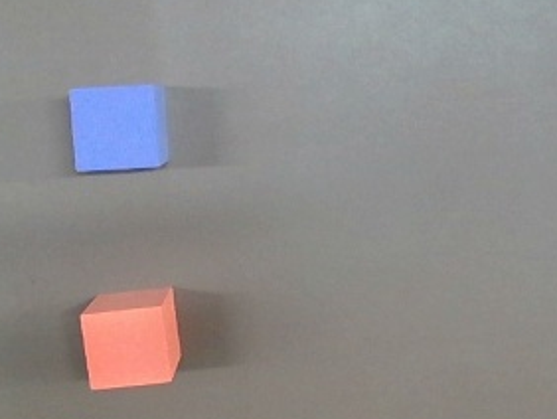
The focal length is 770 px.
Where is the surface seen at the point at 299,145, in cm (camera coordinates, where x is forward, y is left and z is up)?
(62.5, -1.8, 5.3)

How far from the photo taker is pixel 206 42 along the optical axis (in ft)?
2.007

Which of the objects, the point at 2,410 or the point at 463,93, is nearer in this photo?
the point at 463,93

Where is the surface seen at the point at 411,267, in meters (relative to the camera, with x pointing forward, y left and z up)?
(0.641, -0.113, -0.049)

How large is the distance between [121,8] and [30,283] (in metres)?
0.237

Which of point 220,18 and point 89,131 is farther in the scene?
point 220,18

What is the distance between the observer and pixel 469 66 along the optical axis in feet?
2.014

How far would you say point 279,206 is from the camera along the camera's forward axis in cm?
63.3

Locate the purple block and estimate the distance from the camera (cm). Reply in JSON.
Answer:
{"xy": [117, 129], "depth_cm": 56.2}

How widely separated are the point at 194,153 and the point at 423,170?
0.618ft

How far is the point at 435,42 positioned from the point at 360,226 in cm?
16.2

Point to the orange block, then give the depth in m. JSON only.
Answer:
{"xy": [129, 338], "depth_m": 0.587}

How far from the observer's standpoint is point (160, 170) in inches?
24.73

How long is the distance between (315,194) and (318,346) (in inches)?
5.16

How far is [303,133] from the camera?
62.3cm

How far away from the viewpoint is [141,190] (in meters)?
0.631

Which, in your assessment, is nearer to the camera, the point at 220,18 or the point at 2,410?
the point at 220,18

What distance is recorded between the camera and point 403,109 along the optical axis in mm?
620

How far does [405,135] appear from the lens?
2.045 ft
